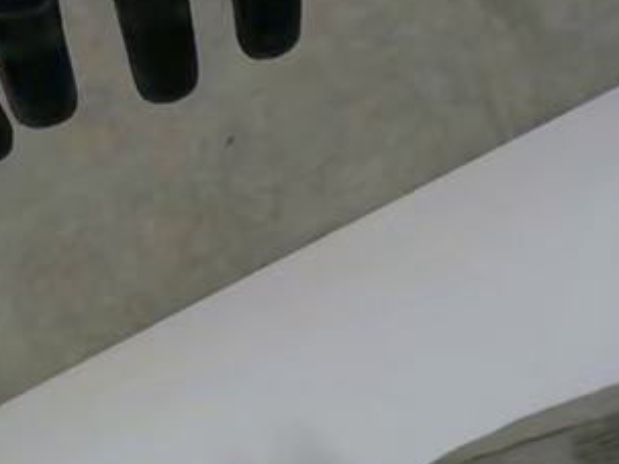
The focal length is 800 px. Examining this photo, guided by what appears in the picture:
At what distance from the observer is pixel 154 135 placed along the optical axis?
23.75 inches

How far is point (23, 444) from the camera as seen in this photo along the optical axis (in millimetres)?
512

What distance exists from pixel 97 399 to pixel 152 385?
0.05 metres

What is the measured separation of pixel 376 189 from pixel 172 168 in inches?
6.37

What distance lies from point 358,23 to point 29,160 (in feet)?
0.86

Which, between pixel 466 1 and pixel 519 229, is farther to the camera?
pixel 466 1

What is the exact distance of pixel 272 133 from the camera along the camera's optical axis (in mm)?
624

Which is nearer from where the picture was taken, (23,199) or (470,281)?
(470,281)

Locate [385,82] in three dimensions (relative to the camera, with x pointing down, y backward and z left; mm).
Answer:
(-113, -638, -58)

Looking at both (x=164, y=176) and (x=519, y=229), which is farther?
(x=164, y=176)

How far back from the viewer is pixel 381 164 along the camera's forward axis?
649mm

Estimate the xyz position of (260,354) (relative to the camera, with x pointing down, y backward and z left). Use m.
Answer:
(0.077, -0.496, 0.031)

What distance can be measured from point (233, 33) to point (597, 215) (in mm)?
288

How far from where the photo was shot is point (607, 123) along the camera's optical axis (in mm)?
610

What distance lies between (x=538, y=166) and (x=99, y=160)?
31.8 cm

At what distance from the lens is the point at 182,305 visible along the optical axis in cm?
63.0

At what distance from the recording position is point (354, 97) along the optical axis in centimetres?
63.4

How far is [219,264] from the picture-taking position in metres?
0.63

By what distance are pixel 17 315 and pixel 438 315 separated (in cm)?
33.4

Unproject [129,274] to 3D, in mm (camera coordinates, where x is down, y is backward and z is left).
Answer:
(34, -618, 139)

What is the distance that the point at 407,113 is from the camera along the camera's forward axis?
0.65 m
